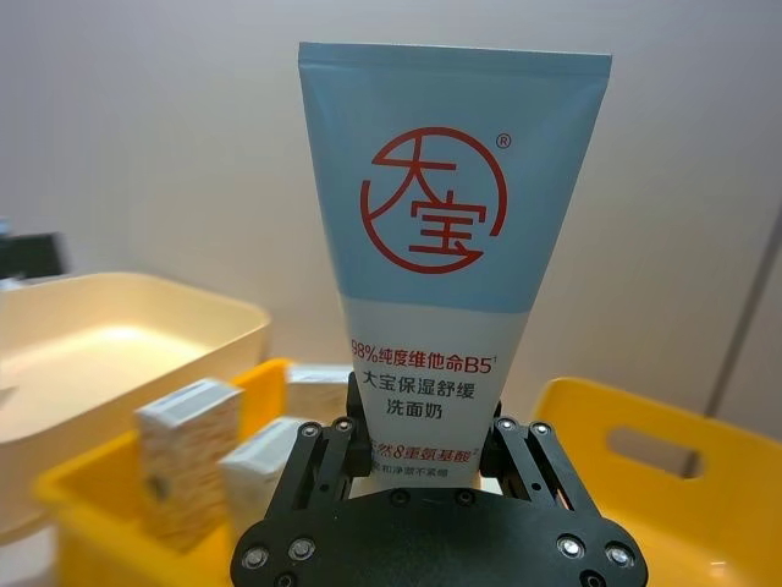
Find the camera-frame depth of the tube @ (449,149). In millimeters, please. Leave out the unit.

115

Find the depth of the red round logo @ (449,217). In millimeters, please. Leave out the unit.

122

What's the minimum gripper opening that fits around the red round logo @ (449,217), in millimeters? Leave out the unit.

36

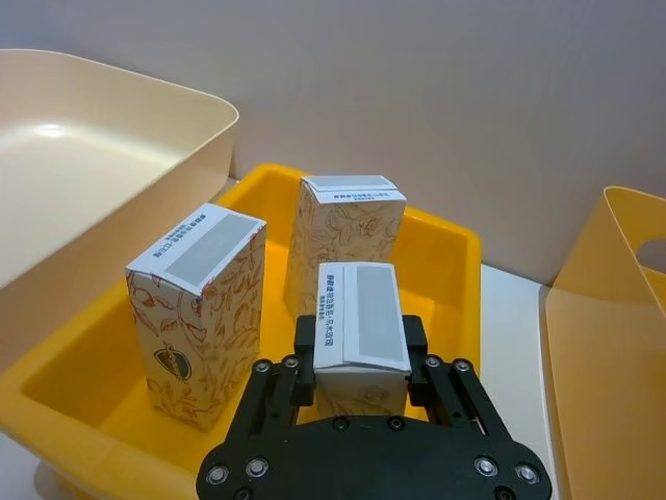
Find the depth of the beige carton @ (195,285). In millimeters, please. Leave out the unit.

159

